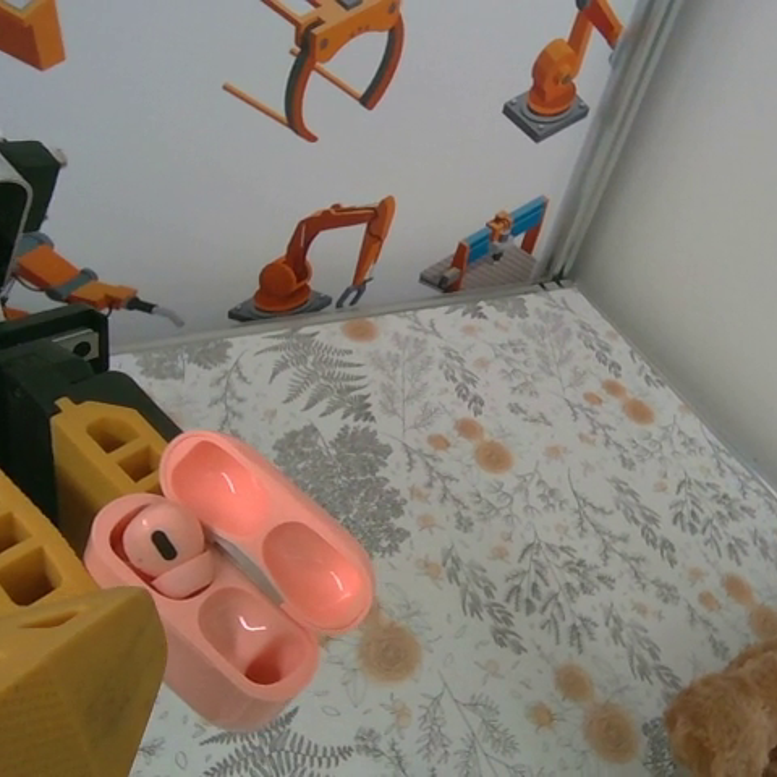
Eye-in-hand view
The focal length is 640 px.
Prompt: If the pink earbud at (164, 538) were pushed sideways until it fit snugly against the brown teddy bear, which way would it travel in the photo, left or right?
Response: right

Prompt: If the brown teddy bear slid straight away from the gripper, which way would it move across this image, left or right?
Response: right

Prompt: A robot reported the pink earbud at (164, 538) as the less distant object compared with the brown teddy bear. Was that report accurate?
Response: yes

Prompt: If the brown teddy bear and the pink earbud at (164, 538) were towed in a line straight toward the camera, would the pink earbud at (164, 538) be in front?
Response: yes

